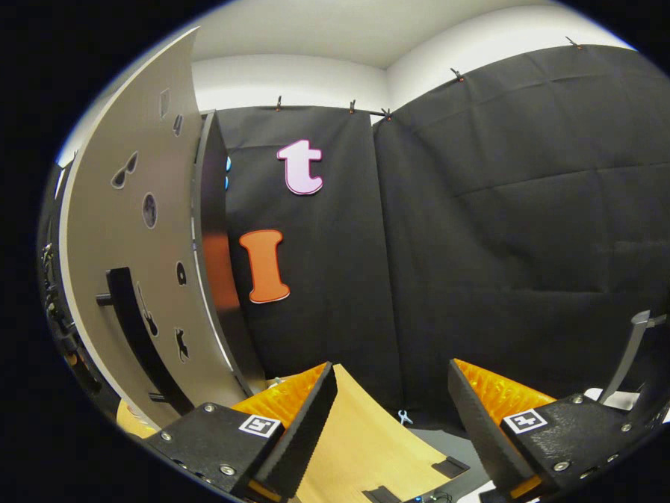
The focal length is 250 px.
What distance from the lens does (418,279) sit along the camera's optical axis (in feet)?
2.958

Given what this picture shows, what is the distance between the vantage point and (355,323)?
98.8 cm

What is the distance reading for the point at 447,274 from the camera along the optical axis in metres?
0.757

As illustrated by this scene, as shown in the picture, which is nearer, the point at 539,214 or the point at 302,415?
the point at 302,415

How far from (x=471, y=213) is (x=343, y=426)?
82.2 cm

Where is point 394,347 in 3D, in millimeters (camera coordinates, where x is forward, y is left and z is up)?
(1054, -269, -535)

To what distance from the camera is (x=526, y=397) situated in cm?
6.4

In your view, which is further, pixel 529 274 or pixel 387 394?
pixel 387 394

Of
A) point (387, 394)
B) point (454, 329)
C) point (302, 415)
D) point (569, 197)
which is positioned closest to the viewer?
point (302, 415)

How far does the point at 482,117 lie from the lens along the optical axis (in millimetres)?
535

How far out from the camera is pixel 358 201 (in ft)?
3.308

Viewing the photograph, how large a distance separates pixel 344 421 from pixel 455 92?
1.284 meters

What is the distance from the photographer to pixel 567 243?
0.366m

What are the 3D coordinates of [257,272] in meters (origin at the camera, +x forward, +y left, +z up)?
(0.831, 0.283, -0.082)

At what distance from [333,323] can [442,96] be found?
3.678ft

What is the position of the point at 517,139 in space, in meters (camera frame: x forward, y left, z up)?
(0.448, -0.477, 0.367)

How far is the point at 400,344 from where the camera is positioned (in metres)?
1.043

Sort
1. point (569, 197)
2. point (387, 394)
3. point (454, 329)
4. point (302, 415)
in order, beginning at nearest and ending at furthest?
point (302, 415) → point (569, 197) → point (454, 329) → point (387, 394)

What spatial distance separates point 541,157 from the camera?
394 millimetres

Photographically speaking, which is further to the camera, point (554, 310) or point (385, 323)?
point (385, 323)

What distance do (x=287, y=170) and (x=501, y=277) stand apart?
2.850ft

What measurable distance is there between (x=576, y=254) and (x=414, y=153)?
0.735m

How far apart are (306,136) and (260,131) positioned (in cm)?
20.5
